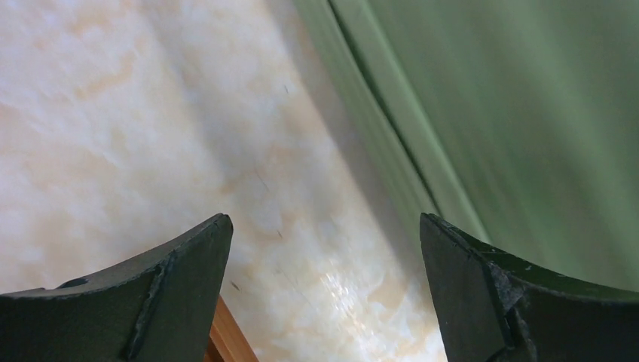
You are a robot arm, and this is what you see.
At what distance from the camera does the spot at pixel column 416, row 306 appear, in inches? 11.5 inches
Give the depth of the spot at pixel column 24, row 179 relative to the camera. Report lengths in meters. 0.252 meters
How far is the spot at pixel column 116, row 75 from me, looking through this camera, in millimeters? 267 millimeters
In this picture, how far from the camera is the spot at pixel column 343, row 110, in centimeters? 29.3 centimeters
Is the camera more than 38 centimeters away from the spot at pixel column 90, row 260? nope
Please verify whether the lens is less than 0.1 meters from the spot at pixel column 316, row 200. nope
